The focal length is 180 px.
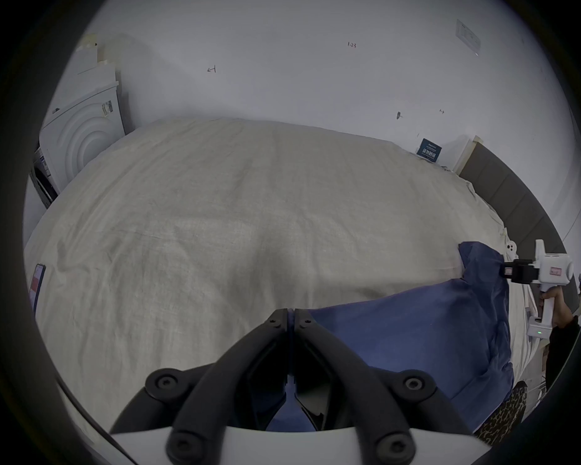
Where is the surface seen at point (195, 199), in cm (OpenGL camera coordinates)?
(-17.4, 6.0, -29.1)

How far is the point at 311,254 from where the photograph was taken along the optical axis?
0.832 ft

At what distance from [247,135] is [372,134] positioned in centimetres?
66.7

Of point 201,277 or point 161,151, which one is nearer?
point 201,277

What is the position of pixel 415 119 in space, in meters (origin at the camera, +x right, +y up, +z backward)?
(0.686, 0.621, -0.676)

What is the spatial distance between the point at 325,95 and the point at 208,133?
0.57 m

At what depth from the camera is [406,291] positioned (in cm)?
21.5

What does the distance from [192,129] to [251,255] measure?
63.2 centimetres

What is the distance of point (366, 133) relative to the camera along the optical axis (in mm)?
787

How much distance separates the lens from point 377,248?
28.2cm

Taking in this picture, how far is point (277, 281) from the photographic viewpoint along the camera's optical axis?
0.22 metres

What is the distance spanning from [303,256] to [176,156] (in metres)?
0.44

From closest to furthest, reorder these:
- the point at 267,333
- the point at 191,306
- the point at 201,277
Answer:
the point at 267,333 < the point at 191,306 < the point at 201,277

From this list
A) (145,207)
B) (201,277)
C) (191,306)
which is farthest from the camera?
(145,207)

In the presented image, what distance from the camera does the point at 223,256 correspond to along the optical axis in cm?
23.0

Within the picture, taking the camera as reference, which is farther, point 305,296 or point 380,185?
point 380,185

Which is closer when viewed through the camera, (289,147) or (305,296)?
(305,296)

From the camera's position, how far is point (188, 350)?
148mm

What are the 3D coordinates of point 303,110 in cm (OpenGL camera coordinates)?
(6.1, 60.0, -72.9)

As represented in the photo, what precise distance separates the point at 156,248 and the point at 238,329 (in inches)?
6.84

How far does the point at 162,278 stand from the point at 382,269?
1.076 feet

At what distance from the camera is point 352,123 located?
75.8cm

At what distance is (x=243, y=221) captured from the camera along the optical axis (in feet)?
0.90
